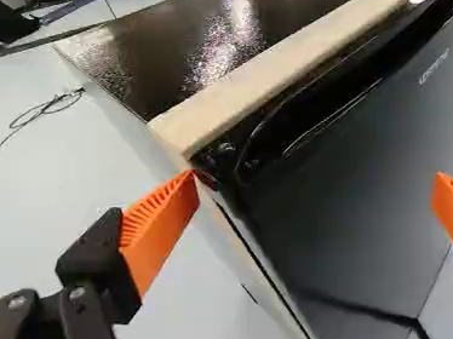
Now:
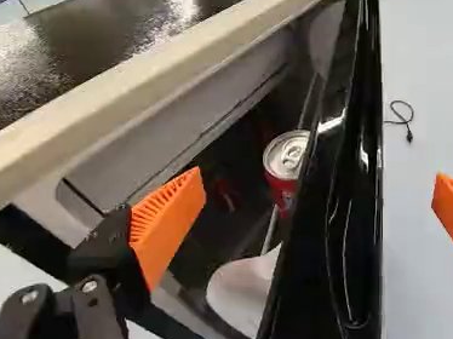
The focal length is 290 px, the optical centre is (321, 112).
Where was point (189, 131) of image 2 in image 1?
hidden
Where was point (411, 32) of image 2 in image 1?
out of view
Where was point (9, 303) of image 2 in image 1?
on the gripper
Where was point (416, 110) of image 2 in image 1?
out of view
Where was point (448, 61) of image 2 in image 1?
out of view
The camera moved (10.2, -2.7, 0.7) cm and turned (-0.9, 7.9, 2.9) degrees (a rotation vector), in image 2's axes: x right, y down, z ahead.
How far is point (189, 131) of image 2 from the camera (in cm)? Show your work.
In image 1: hidden, so can't triangulate
Depth by eye ~ 36.1 cm
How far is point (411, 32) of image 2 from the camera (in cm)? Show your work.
In image 1: out of view, so can't triangulate
Depth by eye ~ 201.2 cm
